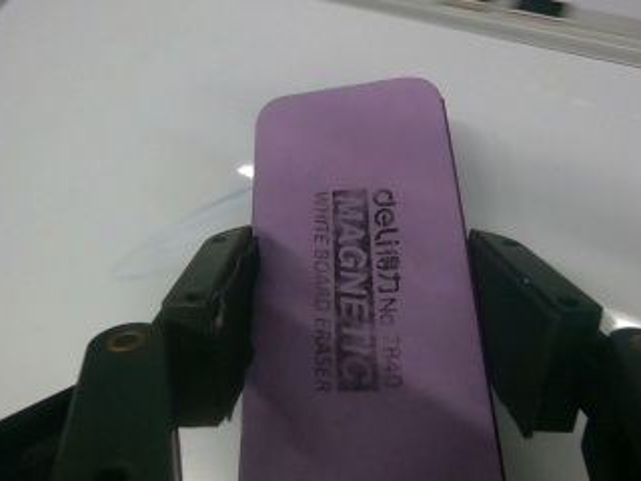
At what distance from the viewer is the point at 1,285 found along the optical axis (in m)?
0.150

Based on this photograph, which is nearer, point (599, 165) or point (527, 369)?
point (527, 369)

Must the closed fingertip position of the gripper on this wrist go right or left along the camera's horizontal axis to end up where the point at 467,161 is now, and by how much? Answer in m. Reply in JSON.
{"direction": "right", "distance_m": 0.038}

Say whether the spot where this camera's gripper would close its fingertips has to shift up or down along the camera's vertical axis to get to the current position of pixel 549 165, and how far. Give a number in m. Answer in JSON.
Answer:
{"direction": "up", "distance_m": 0.029}

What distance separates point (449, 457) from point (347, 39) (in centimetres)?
14.5

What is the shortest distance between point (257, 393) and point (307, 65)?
12.4cm

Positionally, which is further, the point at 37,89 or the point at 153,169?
the point at 37,89

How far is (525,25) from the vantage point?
150 mm

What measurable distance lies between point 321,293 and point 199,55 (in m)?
0.133

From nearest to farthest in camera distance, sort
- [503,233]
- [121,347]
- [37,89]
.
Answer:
1. [121,347]
2. [503,233]
3. [37,89]

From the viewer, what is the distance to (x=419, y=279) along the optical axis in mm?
84

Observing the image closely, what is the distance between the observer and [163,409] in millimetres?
52

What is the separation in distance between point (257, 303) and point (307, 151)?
0.117ft

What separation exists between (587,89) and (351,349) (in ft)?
0.391

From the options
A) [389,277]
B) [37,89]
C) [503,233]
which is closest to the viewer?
[389,277]

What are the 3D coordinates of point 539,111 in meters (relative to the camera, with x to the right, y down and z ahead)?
(0.070, -0.041, 0.138)

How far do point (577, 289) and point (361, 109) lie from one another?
57 mm

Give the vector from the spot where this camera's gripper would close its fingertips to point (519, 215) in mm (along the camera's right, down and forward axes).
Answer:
(50, -14, 15)

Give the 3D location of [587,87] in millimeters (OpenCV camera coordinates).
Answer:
(85, -49, 139)

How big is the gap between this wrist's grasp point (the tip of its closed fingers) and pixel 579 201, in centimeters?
7.1

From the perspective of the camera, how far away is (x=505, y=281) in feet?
0.250

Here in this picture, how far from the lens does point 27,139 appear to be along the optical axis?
17.5cm

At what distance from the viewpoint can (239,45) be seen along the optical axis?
17.3cm

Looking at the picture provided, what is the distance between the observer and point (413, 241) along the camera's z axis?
0.282 feet

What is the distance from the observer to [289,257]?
0.090 m

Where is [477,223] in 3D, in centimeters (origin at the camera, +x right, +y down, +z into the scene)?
(4.6, -0.5, 12.8)

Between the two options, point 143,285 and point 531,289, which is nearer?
point 531,289
